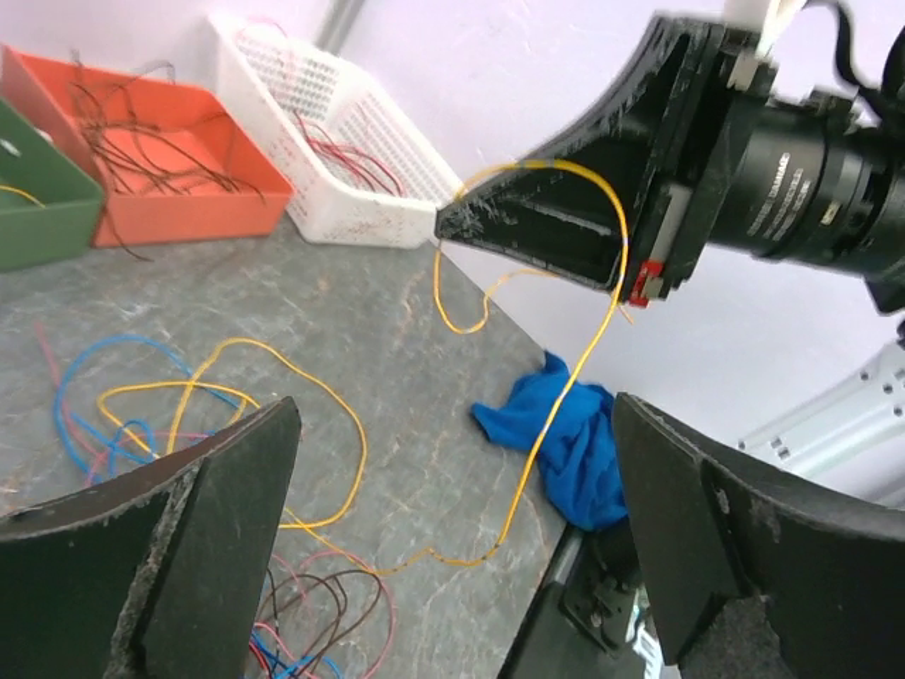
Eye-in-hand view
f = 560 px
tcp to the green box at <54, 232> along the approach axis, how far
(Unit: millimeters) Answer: 239 millimeters
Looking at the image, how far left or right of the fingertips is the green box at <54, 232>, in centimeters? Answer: 29.7 centimeters to the left
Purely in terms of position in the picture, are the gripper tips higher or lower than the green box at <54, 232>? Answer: lower
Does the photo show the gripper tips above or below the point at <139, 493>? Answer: above
